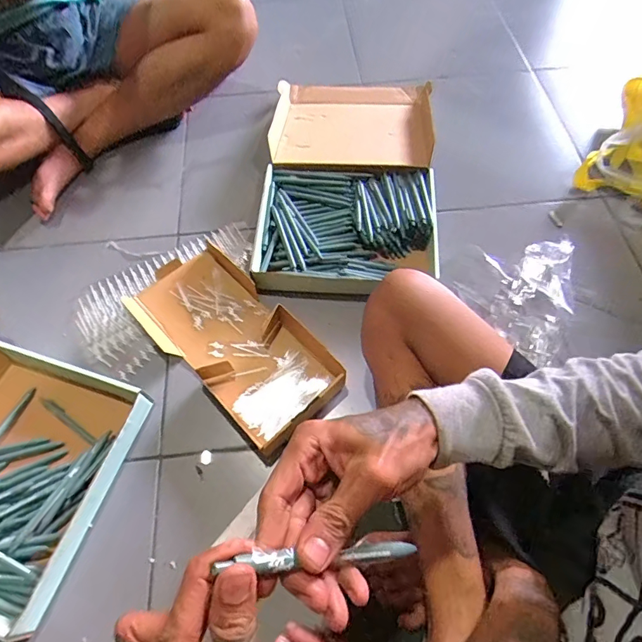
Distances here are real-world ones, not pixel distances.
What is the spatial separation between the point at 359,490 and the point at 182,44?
88.9 centimetres

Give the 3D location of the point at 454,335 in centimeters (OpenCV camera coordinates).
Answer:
(16.6, 1.8, 55.1)

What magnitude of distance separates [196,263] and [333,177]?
0.292 m

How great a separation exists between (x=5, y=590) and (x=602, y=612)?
625 mm

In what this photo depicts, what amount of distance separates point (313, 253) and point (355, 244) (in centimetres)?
7.3

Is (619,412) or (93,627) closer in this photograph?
(619,412)

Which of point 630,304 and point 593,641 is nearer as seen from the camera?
point 593,641

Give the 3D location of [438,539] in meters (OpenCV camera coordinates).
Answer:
(0.125, 0.232, 0.470)

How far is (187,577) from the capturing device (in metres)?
0.220

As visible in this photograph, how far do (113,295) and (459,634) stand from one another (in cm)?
67.7

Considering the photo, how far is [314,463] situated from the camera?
0.278 metres

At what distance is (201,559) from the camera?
0.224m

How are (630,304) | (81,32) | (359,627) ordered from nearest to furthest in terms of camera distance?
(359,627)
(630,304)
(81,32)

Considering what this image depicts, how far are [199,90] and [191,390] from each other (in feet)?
2.004

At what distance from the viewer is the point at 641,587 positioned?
323 millimetres

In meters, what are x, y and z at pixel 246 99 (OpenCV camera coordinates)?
(-0.157, -0.465, 0.928)

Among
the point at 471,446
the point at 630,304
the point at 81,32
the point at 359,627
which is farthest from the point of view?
the point at 81,32

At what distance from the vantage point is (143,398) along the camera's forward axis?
0.625 m

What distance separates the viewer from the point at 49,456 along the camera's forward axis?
61.8 centimetres

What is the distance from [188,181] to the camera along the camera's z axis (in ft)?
2.911

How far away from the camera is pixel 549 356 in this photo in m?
0.666

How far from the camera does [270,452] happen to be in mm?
606

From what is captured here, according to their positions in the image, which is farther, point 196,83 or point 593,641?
point 196,83
